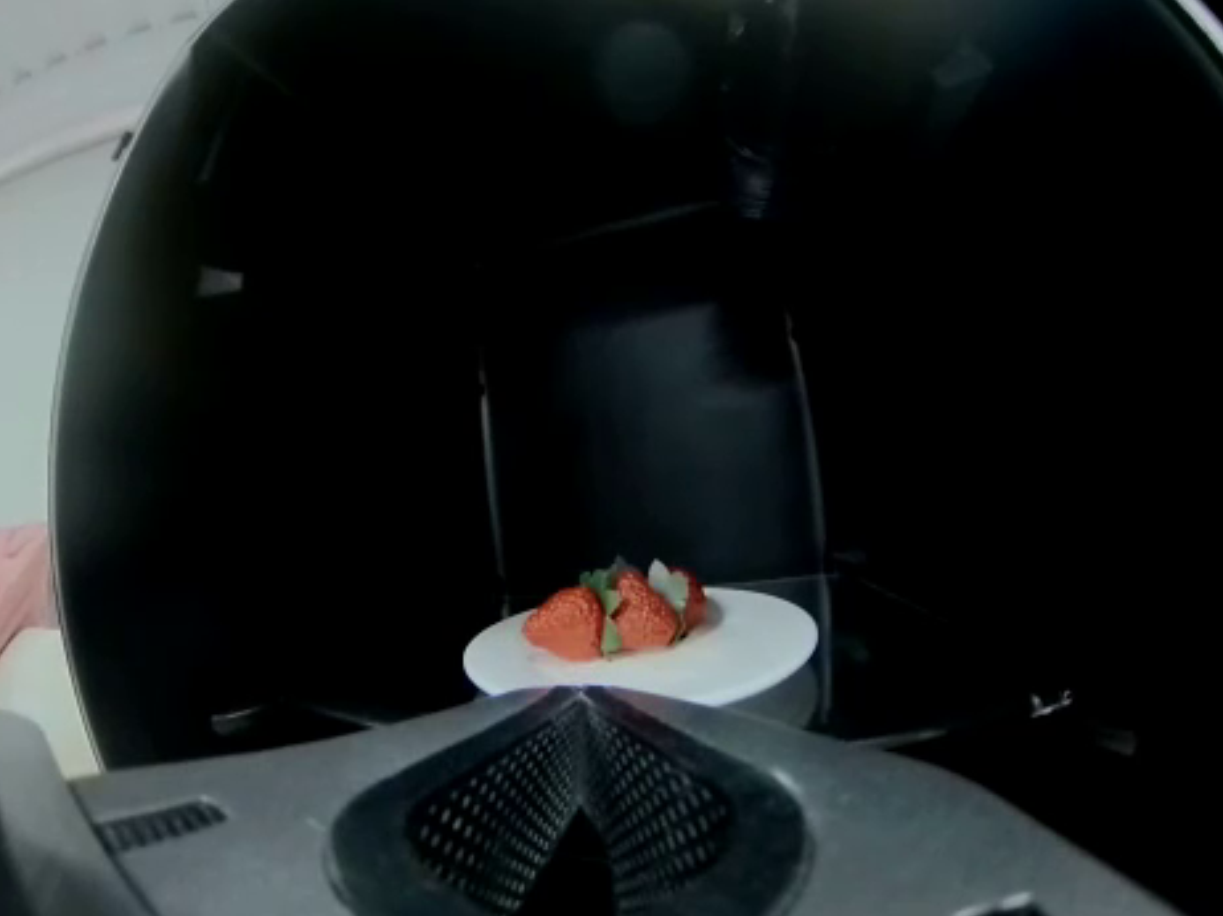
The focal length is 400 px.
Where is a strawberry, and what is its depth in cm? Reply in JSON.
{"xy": [565, 626], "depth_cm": 16.1}
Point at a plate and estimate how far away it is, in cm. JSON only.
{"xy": [755, 641], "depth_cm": 15.3}
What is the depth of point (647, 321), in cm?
32.7
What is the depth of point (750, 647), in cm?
15.1
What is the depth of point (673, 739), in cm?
7.6
